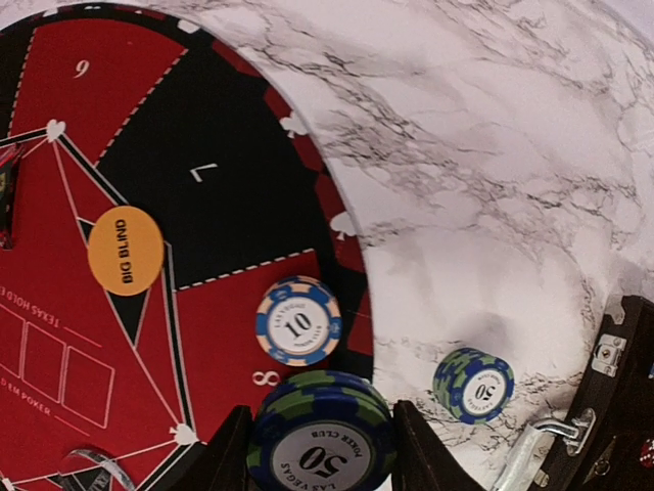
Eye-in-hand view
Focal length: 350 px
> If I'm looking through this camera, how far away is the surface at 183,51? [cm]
17.8 centimeters
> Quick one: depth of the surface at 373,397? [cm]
8.6 centimeters
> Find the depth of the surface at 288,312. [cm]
16.1 centimeters
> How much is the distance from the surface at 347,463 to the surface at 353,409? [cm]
1.7 centimeters
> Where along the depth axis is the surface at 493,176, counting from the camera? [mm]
192 millimeters
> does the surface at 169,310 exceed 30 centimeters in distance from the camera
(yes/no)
no
